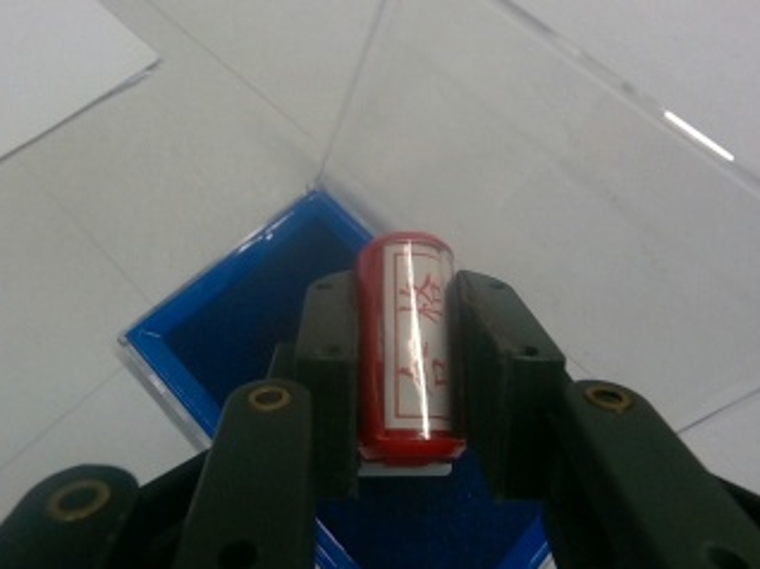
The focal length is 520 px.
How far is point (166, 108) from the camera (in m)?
0.218
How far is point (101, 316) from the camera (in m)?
0.180
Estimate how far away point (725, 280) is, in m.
0.203
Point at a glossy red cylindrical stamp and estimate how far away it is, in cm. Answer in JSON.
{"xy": [407, 436], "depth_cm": 8.6}
